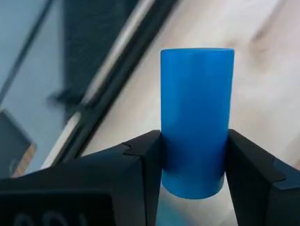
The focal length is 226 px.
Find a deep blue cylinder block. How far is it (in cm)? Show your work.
Position in the image: (196, 118)
Edges: (197, 48), (197, 199)
Size in the image = 199 - 48 = 151 px
Physical size ~ 6.1 cm
Distance = focal length * physical size / size in the image = 226 * 6.1 / 151 = 9.1 cm
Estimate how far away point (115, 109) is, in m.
0.28
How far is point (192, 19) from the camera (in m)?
0.25
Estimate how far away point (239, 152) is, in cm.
8.1
